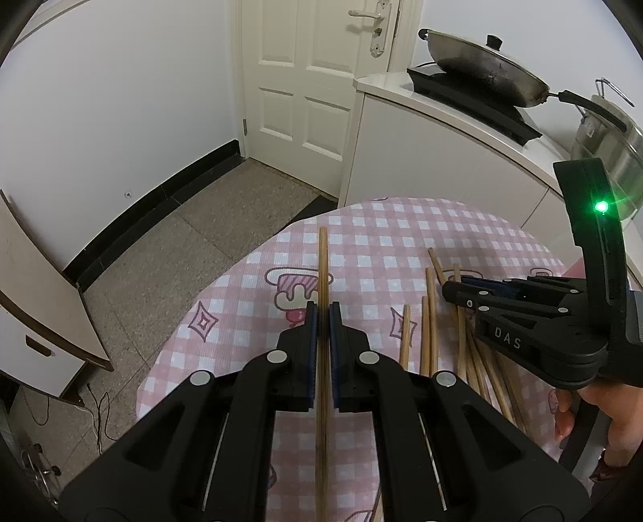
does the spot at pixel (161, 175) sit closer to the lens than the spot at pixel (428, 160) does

no

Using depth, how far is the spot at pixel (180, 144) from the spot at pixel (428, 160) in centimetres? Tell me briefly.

Roughly 129.4 cm in a straight line.

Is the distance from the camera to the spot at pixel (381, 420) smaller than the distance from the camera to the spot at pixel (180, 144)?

yes

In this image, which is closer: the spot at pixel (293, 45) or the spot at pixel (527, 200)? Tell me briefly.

Pretty sure it's the spot at pixel (527, 200).

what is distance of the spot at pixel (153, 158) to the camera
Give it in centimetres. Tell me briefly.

103.0 cm, roughly.

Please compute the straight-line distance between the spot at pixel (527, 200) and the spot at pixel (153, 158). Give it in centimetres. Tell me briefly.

It's about 149.6 cm.

